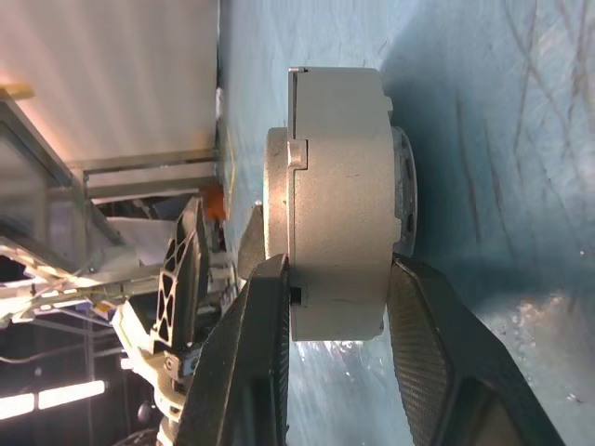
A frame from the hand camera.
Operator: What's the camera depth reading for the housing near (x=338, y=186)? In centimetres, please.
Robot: 9.0 cm
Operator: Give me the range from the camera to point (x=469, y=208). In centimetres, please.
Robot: 10.3 cm
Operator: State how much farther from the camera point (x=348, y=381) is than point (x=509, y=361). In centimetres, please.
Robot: 16.4 cm
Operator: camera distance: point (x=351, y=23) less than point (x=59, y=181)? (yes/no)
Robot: yes
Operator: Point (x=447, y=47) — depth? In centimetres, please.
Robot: 10.5 cm
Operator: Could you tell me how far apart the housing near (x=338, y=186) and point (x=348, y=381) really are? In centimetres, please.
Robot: 17.4 cm
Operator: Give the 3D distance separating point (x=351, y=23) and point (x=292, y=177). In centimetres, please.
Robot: 10.8 cm
